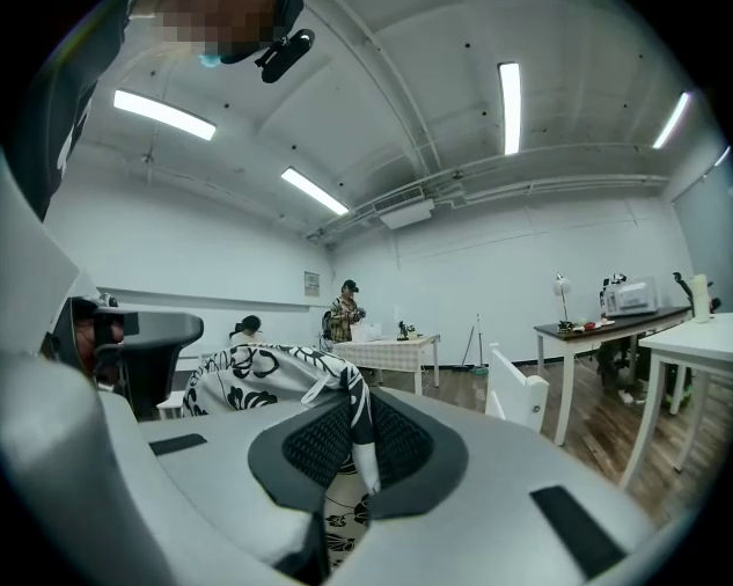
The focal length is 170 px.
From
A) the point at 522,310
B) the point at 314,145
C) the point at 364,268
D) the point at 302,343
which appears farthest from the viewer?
the point at 364,268

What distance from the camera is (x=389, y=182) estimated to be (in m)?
2.93

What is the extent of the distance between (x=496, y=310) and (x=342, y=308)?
2.48 metres

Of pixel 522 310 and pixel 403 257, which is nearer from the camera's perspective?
pixel 522 310

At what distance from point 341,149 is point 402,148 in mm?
925

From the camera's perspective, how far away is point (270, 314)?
2.93 meters

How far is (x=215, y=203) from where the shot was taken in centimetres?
214.0

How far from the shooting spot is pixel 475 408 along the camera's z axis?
1380 mm

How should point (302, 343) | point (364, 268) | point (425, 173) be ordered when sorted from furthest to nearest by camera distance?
1. point (364, 268)
2. point (302, 343)
3. point (425, 173)

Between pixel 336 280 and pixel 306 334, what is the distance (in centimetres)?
152.6

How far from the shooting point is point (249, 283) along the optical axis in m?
2.61

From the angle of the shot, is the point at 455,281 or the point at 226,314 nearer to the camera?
the point at 226,314

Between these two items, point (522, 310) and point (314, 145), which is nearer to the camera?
point (314, 145)

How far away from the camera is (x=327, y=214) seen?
347.8 cm

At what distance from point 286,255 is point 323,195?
5.142 ft

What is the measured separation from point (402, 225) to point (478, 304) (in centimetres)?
205.8

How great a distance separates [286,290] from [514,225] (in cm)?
437.8

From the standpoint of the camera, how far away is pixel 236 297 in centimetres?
240.0

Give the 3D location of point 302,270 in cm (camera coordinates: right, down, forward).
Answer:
(-137.8, -49.4, 363.2)

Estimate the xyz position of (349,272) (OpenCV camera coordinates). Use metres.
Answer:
(-0.419, -0.490, 4.172)

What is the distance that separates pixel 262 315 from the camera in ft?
9.19

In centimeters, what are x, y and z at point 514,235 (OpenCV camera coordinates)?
(254.5, -100.3, 240.9)

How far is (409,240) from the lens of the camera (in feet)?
11.35
